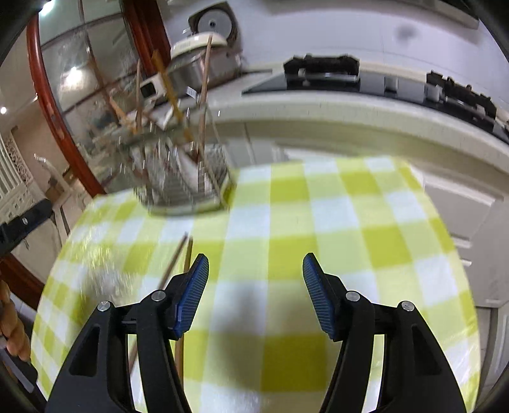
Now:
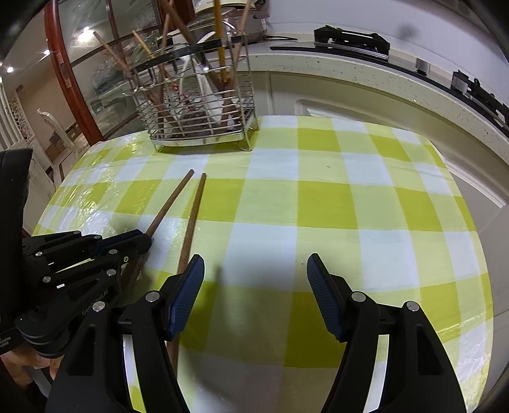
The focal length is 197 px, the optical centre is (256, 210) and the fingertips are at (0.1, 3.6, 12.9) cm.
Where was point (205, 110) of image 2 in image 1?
[183, 179]
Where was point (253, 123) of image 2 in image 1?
[228, 184]
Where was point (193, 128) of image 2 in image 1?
[176, 196]
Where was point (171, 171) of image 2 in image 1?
[164, 234]
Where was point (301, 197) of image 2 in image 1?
[271, 254]
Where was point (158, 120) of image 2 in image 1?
[146, 190]
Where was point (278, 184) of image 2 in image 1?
[252, 243]
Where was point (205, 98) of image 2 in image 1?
[183, 167]
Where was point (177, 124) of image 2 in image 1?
[163, 193]
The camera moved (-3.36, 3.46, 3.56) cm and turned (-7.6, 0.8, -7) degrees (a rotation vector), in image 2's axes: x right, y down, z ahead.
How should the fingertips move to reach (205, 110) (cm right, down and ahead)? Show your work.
Match in image 1: (183, 179)
Lens distortion: too large to triangulate
Estimated depth ≈ 19.7 cm
Right of the camera ≈ -5.7 cm
Down from the camera ≈ -11.3 cm
From the fingertips = (right, down, depth) − fingertips = (-5.7, -11.3, 19.7) − (0.1, 3.6, 12.9) = (-5.8, -14.9, 6.8) cm
Would the fingertips close on that exact spot? no
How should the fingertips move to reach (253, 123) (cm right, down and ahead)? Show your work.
Match in image 1: (228, 184)
Lens distortion: too large to triangulate
Estimated depth ≈ 26.7 cm
Right of the camera ≈ -0.4 cm
Down from the camera ≈ -12.6 cm
From the fingertips = (right, down, depth) − fingertips = (-0.4, -12.6, 26.7) − (0.1, 3.6, 12.9) = (-0.5, -16.2, 13.8) cm
Would the fingertips close on that exact spot? no
